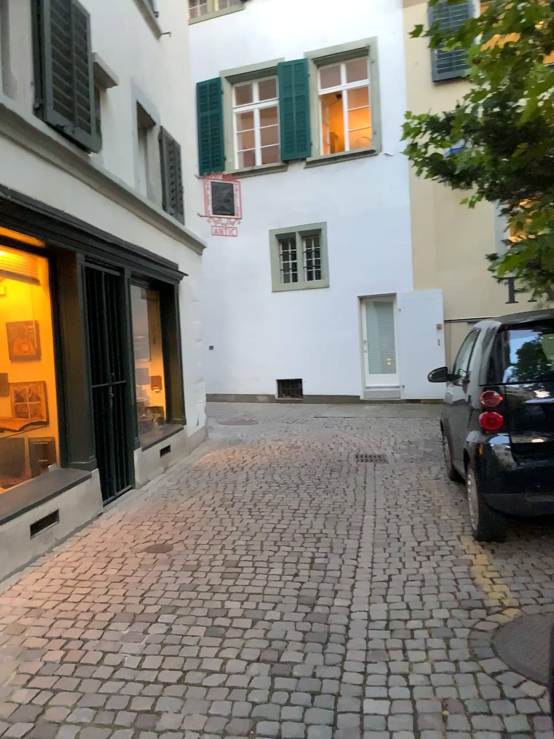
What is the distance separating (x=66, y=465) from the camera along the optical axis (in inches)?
194

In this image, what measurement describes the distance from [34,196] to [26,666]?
113 inches

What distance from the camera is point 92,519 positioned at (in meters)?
4.85

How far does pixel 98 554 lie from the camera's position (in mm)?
4062

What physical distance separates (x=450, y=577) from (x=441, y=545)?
544mm

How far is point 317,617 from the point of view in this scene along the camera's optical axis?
312 cm

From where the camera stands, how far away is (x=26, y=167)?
4219 mm

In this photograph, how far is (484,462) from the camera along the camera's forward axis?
155 inches

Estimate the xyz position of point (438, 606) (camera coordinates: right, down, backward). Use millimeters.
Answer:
(841, 1264, -3186)

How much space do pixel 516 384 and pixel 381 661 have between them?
200 cm

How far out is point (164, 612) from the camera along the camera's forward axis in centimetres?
320

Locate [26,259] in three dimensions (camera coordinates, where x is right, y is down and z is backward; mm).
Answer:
(-1822, -741, -4500)

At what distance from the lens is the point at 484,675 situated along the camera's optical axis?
8.25 ft

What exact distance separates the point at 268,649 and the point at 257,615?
13.9 inches

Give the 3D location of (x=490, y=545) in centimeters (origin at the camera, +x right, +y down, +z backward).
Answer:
(141, 121, -404)

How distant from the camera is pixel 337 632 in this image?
9.72 ft
